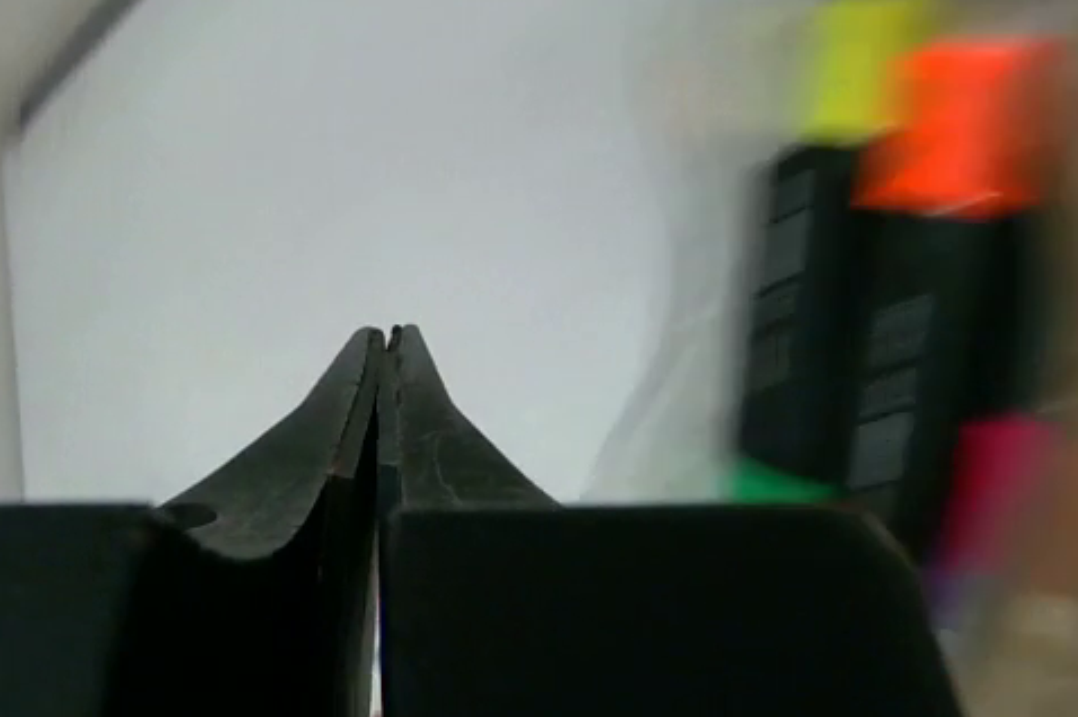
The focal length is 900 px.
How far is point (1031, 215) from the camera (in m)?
0.167
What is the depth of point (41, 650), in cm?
3.1
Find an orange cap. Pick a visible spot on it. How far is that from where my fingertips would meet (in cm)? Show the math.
Where the fingertips would meet: at (390, 345), depth ≈ 14.9 cm
Orange cap: at (966, 154), depth ≈ 17.1 cm
Ahead = object depth - fingertip depth = 17.1 - 14.9 = 2.2 cm
Right of the fingertips ≈ 11.1 cm
Down from the fingertips ≈ -3.4 cm
Total distance = √(ahead² + right² + down²) = √(2.2² + 11.1² + (-3.4)²) = 11.8 cm
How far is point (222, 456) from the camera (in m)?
0.484
